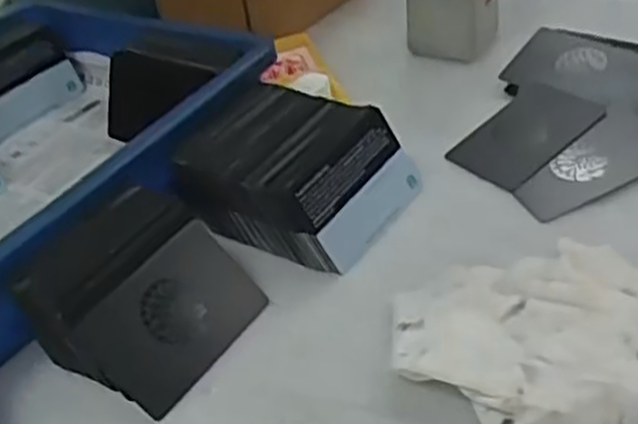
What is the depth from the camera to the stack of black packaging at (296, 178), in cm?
42.6
